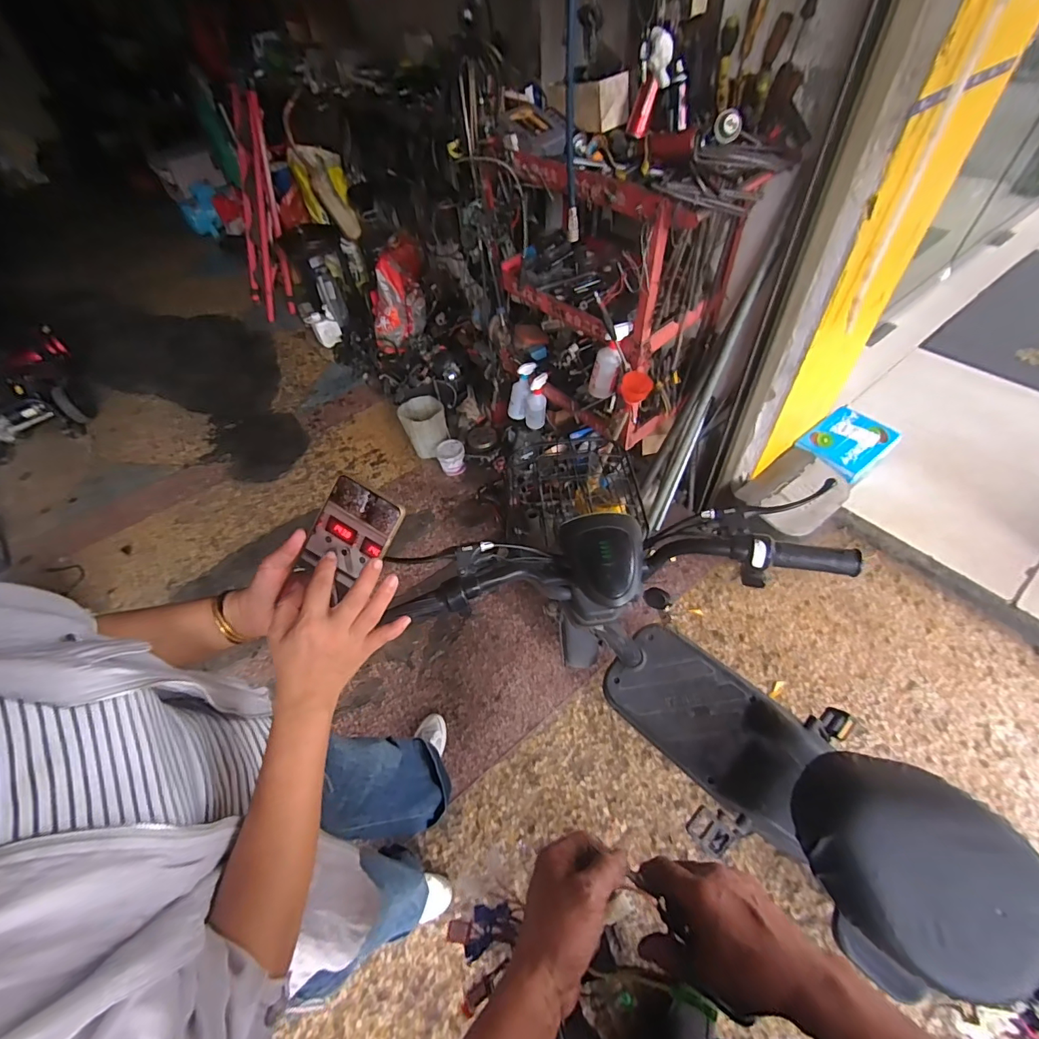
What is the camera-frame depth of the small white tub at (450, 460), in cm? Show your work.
Edges: (450, 438), (451, 477)
True size across the line of sight ≈ 16.1 cm
Size in pixels = √((451 − 450)² + (477 − 438)²) = 39 px
Focal length ≈ 470 px
Distance = focal length × true size / size in pixels = 470 × 16.1 / 39 = 194.0 cm
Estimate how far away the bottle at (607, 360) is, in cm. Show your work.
Edges: (621, 322), (599, 400)
True size across the line of sight ≈ 22.0 cm
Size in pixels = √((621 − 599)² + (400 − 322)²) = 81 px
Distance = focal length × true size / size in pixels = 470 × 22.0 / 81 = 127.7 cm
